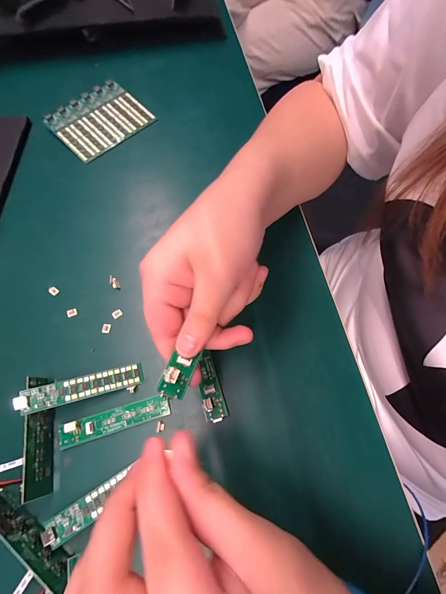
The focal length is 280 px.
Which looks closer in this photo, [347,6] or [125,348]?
[125,348]

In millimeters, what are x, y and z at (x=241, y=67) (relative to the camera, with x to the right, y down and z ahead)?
(29, -324, 416)

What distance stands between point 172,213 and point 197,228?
5.99 inches

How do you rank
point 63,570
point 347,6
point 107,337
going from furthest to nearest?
point 347,6
point 107,337
point 63,570

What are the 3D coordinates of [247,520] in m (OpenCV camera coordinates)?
(0.011, 0.094, 0.109)

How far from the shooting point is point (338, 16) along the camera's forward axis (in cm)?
71.8

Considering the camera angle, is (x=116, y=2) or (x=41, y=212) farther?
(x=116, y=2)

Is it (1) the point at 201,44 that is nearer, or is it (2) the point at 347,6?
(1) the point at 201,44

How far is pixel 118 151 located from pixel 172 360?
283 millimetres

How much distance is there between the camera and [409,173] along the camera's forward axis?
0.626 ft

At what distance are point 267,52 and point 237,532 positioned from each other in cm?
100.0

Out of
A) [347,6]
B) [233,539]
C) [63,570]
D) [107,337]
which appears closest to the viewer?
[233,539]

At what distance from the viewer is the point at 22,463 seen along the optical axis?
196 millimetres

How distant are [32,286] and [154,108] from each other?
0.259 m

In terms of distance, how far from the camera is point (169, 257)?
159 mm

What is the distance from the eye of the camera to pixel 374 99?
233 millimetres

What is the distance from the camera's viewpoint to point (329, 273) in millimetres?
389

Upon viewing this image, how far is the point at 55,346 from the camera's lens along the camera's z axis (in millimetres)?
251

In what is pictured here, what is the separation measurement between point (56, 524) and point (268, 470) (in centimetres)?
14.9

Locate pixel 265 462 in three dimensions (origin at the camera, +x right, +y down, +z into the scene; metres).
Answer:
(0.034, 0.132, 0.208)

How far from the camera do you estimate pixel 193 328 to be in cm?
16.4

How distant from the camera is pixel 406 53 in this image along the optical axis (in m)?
0.198

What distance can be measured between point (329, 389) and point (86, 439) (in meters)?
0.202
